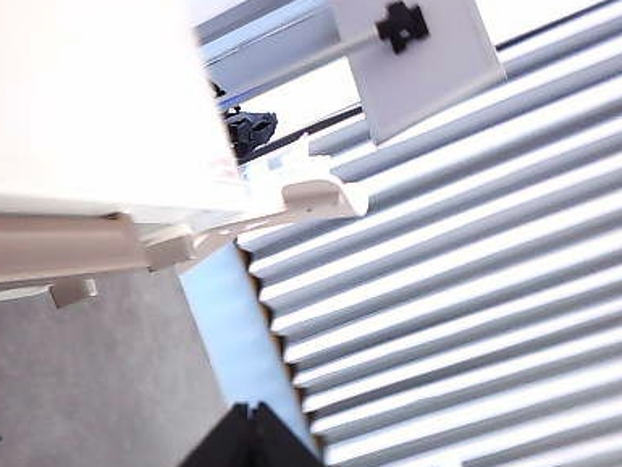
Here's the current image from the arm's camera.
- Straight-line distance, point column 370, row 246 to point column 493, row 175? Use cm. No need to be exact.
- Around 51 centimetres, point to point.
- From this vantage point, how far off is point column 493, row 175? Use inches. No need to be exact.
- Approximately 107 inches.
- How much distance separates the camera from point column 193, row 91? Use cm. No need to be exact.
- It's about 44 centimetres away.
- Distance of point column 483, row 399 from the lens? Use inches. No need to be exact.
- The camera is 110 inches from point column 483, row 399.
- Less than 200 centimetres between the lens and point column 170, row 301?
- yes
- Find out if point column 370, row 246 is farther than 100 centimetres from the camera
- yes
